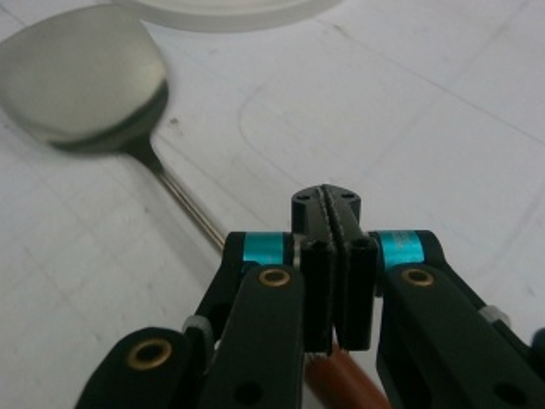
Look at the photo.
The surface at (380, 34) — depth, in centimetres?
22.2 centimetres.
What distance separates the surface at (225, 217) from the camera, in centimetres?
16.6 centimetres.
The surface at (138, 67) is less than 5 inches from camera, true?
No.
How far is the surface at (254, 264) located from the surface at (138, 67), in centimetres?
17.7 centimetres.
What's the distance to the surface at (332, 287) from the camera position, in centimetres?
7.7 centimetres.
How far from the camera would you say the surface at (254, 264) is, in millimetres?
79 millimetres.
